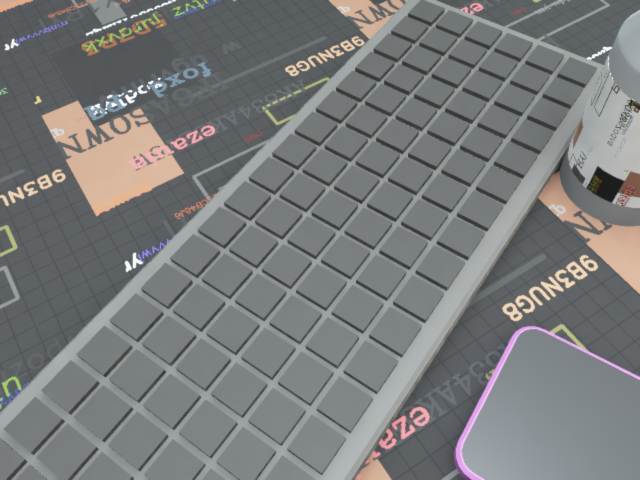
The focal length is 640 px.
**Question:** Compare point (399,53) with the keyboard @ (315,270): which one is closer to the camera?
**Answer:** the keyboard @ (315,270)

**Question:** how far away is point (179,475) from the camera in this shot
**Answer:** around 238 millimetres

**Question:** distance the keyboard @ (315,270) and point (242,254)
**Answer:** around 34 millimetres

**Question:** i need the depth for point (410,267)
**Answer:** around 287 millimetres

**Question:** What's the depth to point (242,254)?
**Answer:** around 292 millimetres

**Question:** Looking at this photo, what's the depth of point (365,430)?
**Answer:** around 248 millimetres

**Question:** does the camera sit more than 100 millimetres from point (220,398)
Yes or no?
**Answer:** yes

